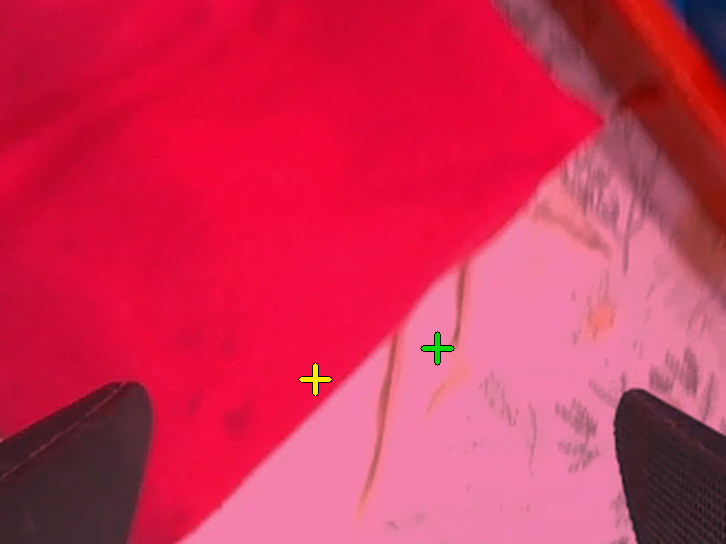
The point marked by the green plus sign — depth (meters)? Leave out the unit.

0.328

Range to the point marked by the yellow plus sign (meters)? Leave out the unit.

0.271

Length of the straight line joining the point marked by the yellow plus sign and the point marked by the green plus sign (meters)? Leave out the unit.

0.071

